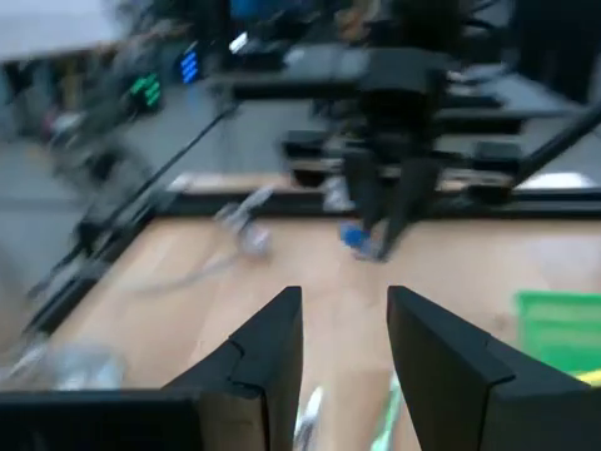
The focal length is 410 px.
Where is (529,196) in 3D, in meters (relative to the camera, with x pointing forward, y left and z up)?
(0.610, -0.347, 0.045)

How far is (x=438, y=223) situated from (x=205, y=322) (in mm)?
355

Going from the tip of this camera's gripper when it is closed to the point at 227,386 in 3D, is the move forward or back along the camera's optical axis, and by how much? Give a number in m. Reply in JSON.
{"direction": "back", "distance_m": 0.051}

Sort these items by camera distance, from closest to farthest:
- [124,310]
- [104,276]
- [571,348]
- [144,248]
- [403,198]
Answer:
1. [403,198]
2. [571,348]
3. [124,310]
4. [104,276]
5. [144,248]

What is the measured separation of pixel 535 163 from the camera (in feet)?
1.790

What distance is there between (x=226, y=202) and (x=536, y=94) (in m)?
0.772

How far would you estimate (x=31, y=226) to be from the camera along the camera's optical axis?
2.559 metres

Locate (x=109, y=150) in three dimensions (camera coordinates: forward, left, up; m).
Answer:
(2.396, 1.127, 0.440)

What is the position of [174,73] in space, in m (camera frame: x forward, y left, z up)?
(5.535, 1.714, 2.072)

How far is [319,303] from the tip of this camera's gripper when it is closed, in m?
0.344

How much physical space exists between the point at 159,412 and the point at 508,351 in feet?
0.188

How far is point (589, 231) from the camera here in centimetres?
54.3

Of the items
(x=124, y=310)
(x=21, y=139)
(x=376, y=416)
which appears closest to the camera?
(x=376, y=416)

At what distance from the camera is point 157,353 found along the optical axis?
15.47 inches

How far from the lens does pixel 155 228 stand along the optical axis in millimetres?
610

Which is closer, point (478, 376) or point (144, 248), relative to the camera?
point (478, 376)

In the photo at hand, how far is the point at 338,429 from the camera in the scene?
31.3 cm

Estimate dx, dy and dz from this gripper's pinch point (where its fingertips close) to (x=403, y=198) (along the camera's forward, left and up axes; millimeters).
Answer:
(173, -61, 39)

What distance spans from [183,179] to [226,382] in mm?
733

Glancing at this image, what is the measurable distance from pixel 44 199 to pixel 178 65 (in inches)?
131.03

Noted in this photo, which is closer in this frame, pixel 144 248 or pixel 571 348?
pixel 571 348

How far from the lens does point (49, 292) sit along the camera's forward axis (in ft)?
1.512

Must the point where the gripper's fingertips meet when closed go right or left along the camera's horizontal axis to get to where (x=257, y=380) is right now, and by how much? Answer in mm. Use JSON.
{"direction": "left", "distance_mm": 17}

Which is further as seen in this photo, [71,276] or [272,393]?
[71,276]

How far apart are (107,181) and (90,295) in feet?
7.138

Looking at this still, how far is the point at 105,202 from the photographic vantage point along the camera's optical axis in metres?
2.457

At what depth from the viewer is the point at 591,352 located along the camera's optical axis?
1.168ft
